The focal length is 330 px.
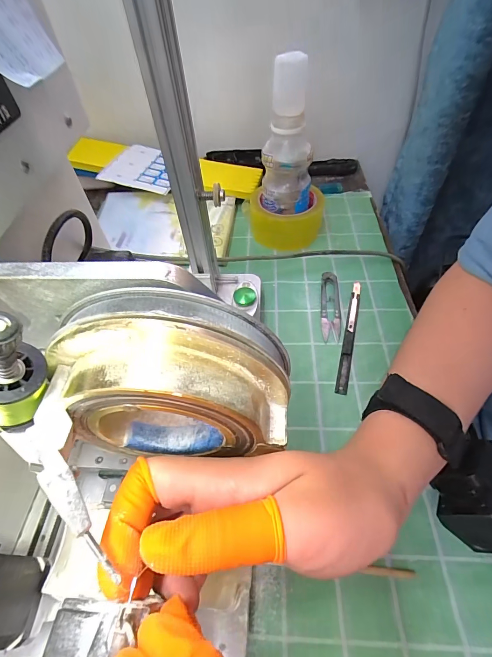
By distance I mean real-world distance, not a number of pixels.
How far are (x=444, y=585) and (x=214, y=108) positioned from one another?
0.618m

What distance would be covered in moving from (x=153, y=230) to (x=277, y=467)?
41.8cm

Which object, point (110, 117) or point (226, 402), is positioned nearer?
point (226, 402)

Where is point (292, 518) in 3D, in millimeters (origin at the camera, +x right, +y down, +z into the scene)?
(19, 75, 130)

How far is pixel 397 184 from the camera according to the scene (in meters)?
0.533

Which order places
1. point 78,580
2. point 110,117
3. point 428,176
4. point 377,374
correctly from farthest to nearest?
point 110,117 → point 428,176 → point 377,374 → point 78,580

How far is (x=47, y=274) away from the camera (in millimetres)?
141

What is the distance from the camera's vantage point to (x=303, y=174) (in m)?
0.405

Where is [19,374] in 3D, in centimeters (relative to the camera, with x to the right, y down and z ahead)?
(-9.1, 1.8, 13.2)

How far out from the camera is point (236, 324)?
142 mm

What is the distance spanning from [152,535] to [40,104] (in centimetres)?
27.4

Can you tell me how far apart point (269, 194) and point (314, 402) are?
0.875 feet

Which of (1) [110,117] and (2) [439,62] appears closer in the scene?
(2) [439,62]

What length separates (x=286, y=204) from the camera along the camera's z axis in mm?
425

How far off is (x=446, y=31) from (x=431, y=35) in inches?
1.55

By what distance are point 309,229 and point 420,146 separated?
21.0 cm

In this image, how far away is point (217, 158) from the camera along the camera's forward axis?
23.18 inches

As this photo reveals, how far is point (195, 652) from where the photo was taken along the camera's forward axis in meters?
0.105

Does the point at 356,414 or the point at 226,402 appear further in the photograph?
the point at 356,414

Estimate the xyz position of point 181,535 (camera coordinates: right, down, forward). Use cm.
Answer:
(-2.4, 7.8, 12.4)

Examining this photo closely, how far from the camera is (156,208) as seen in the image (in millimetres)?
495

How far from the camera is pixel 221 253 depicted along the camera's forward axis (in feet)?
1.492

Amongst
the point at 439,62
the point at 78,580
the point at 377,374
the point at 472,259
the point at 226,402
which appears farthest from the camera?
the point at 439,62
